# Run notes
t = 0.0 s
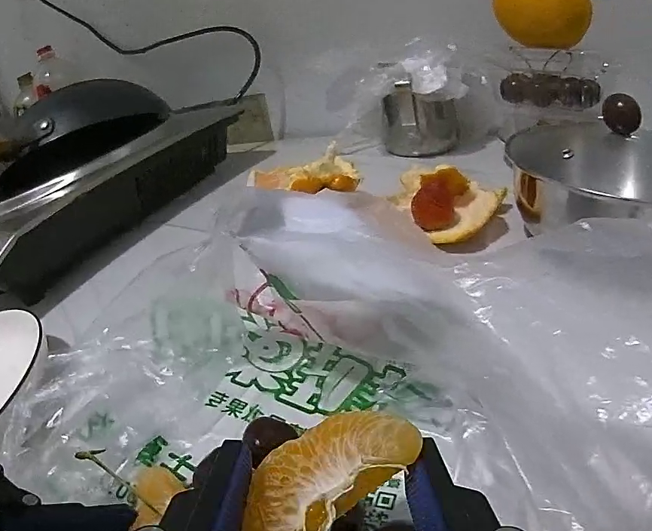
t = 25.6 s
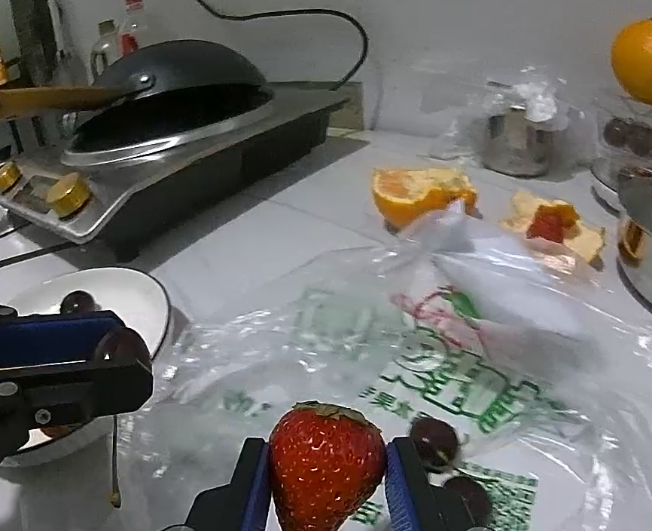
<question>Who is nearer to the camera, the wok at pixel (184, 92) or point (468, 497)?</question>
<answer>point (468, 497)</answer>
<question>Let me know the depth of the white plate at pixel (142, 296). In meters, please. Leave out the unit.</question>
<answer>0.318</answer>
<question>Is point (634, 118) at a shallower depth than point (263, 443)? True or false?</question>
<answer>False.</answer>
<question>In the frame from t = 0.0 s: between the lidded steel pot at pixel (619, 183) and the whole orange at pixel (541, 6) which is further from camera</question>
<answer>whole orange</answer>
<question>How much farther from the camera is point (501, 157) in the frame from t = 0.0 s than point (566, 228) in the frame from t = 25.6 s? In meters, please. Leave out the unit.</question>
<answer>0.139</answer>
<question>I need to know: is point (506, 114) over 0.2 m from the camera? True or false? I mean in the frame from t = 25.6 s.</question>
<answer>True.</answer>
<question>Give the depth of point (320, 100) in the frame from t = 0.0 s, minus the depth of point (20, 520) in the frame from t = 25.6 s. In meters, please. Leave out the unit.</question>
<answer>0.453</answer>
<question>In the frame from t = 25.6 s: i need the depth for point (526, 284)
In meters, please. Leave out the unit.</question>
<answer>0.203</answer>
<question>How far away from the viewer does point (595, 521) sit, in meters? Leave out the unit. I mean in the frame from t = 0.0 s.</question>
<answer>0.110</answer>
